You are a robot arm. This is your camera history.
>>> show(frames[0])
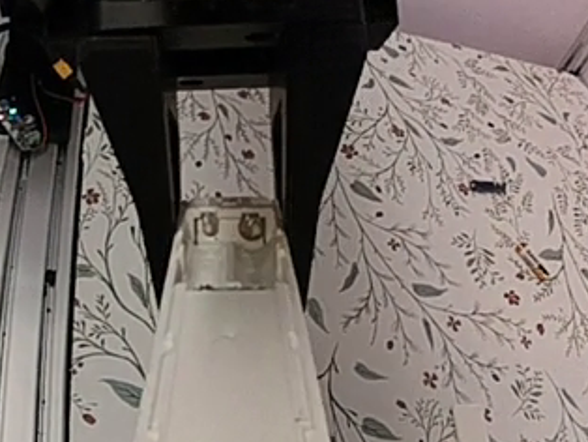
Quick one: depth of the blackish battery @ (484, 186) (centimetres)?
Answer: ~63.9 cm
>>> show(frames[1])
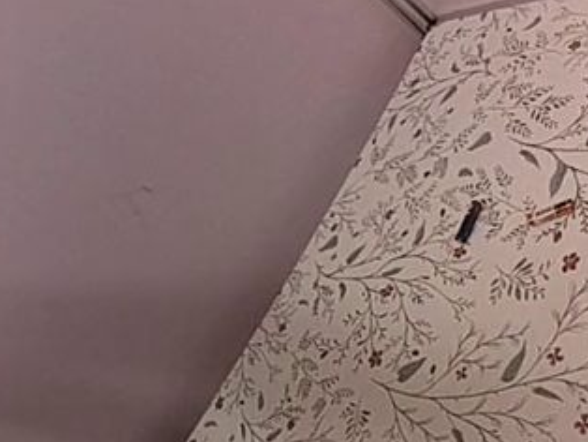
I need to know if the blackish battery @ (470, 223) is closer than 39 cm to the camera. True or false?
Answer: False
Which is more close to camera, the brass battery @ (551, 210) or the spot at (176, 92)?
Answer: The brass battery @ (551, 210)
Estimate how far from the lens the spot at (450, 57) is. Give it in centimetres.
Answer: ~78.4 cm
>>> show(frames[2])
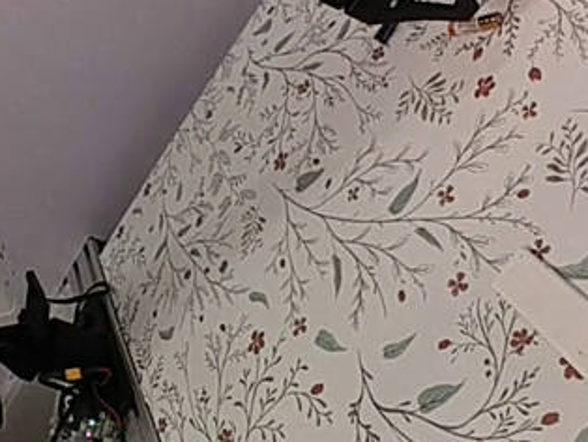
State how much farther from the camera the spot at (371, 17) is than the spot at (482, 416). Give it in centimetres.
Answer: ~5.5 cm
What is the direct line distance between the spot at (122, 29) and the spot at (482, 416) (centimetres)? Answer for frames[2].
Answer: ~60.1 cm
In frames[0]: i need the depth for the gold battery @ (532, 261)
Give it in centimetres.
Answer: ~59.7 cm
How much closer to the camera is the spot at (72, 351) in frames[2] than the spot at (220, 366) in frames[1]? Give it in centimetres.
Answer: 21.4 cm
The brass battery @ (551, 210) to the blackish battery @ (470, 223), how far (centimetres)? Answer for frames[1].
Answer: ~9.1 cm
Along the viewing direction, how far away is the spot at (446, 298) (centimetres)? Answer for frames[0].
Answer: ~53.4 cm
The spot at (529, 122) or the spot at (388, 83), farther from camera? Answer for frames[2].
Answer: The spot at (388, 83)
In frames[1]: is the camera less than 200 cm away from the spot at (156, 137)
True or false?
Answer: True
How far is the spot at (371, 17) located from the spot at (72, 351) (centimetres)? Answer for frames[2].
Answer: ~44.3 cm
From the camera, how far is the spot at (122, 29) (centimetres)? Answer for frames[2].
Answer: ~71.8 cm
